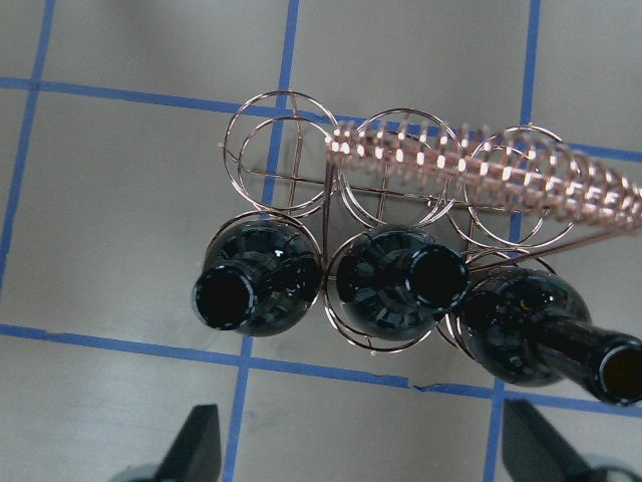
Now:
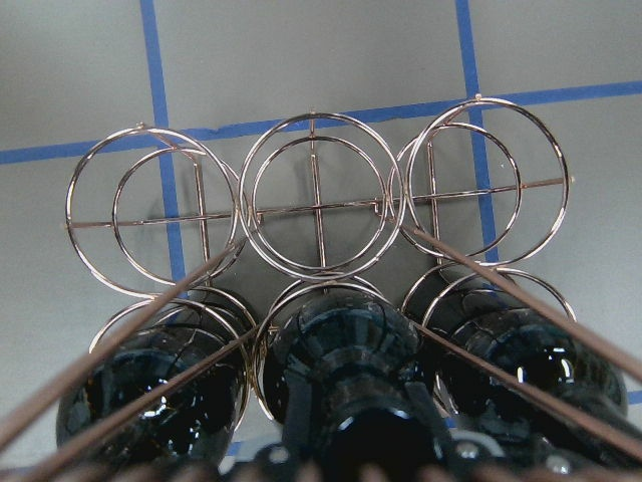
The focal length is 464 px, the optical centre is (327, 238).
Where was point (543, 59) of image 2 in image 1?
[584, 120]
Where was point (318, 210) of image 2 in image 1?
[384, 194]
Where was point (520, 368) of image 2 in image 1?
[521, 300]
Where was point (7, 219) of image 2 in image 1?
[147, 144]
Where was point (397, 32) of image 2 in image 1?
[475, 75]
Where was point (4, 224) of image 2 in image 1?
[144, 148]
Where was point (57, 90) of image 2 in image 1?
[210, 59]
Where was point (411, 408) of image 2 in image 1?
on the gripper
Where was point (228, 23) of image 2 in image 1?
[349, 40]
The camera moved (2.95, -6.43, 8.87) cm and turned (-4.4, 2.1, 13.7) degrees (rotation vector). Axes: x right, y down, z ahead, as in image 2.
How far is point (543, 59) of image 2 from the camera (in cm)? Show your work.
Same point in image 1: (584, 120)
Lens distortion: small
With the camera's turn undone = (584, 120) rotated by (4.4, -2.1, -13.7) degrees = (530, 27)
Disparity in y = 27 - 59 = -32 px
Pixels from centre = 27 - 238 = -211 px
Depth = (focal length * move down - pixels from centre * move ahead) / disparity = (464 * (-6.43) - (-211) * 8.87) / (-32) = (-2983.52 - (-1871.57)) / (-32) = -1111.95 / (-32) = 34.7 cm
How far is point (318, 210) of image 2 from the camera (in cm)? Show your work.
Same point in image 1: (384, 194)
Lens distortion: small
With the camera's turn undone = (384, 194) rotated by (4.4, -2.1, -13.7) degrees = (351, 148)
Disparity in y = 148 - 210 = -62 px
Pixels from centre = 148 - 238 = -90 px
Depth = (focal length * move down - pixels from centre * move ahead) / disparity = (464 * (-6.43) - (-90) * 8.87) / (-62) = (-2983.52 - (-798.3)) / (-62) = -2185.22 / (-62) = 35.2 cm
